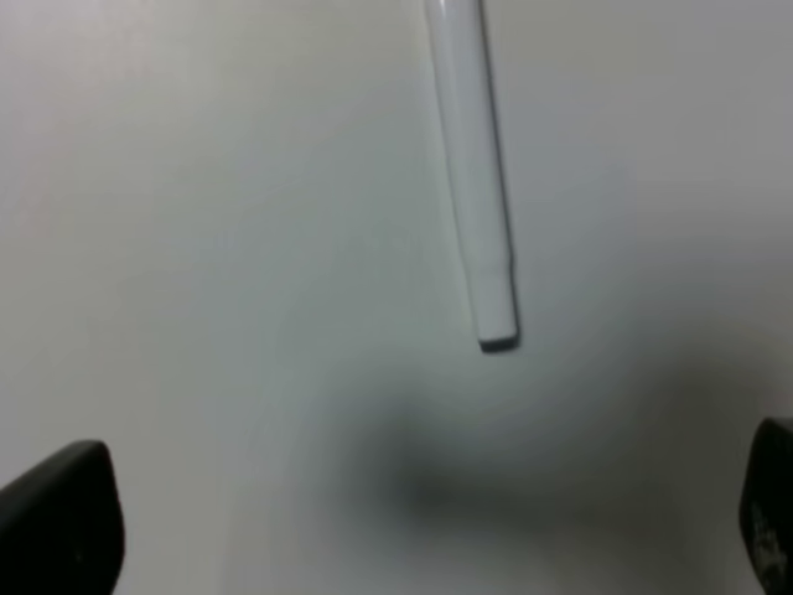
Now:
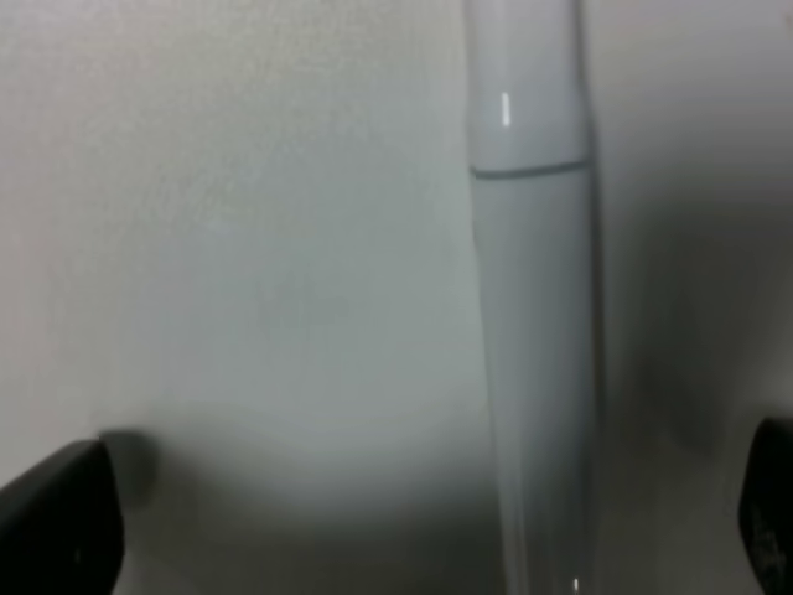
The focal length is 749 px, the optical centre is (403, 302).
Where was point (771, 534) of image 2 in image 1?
on the gripper
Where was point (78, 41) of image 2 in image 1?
out of view
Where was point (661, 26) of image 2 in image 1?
out of view
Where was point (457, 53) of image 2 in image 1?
out of view
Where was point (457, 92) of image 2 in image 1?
out of view
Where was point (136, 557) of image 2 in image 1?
on the gripper
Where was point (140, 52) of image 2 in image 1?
out of view
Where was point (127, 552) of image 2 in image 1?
on the gripper
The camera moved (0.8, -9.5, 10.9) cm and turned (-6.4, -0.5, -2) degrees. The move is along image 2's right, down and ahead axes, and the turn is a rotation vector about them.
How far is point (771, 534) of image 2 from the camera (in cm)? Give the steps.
In image 1: it moves with the camera, so can't triangulate
Estimated depth ~ 9.3 cm
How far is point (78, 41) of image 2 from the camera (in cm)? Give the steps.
In image 1: out of view, so can't triangulate
Estimated depth ~ 11.1 cm
